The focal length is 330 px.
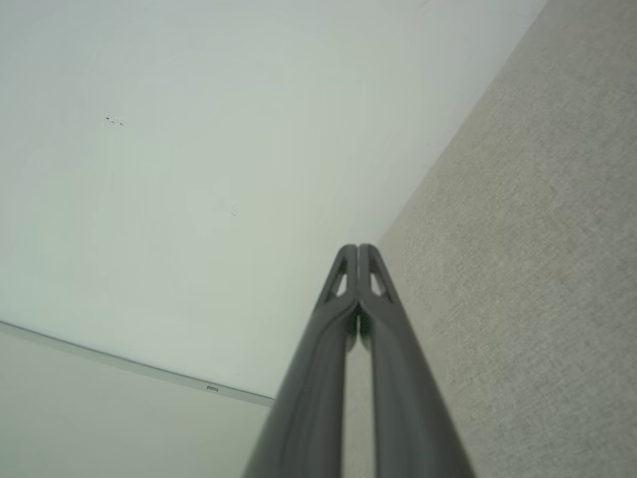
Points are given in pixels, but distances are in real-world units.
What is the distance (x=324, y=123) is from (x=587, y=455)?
1.843 ft

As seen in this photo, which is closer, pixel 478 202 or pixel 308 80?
pixel 478 202

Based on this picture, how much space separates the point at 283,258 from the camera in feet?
2.56

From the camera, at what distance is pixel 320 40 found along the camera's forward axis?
512 mm

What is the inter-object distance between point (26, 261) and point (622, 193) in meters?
1.13

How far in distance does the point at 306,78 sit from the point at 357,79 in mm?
87

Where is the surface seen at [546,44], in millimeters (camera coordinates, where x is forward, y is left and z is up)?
(266, -207, 178)

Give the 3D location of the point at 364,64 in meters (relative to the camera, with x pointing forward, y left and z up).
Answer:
(0.520, -0.075, 0.288)

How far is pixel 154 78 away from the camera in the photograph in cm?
58.8

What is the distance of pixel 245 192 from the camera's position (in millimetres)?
693

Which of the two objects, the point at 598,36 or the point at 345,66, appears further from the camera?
the point at 345,66

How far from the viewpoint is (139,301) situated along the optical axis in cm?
94.0

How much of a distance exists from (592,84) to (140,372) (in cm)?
134.7

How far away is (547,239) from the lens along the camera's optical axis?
18.7 cm

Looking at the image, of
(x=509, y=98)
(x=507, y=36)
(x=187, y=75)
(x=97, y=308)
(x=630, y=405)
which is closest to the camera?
(x=630, y=405)

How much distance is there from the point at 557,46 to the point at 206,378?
1.24 m

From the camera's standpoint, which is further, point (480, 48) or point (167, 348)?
point (167, 348)

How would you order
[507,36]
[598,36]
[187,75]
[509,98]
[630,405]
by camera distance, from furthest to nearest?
[187,75], [507,36], [509,98], [598,36], [630,405]

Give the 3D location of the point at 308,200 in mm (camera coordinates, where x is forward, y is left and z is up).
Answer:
(681, 21, 81)

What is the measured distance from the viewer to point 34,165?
0.73 meters

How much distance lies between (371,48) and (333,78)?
77mm

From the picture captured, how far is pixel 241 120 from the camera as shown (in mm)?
607

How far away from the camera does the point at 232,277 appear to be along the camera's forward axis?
0.84 meters
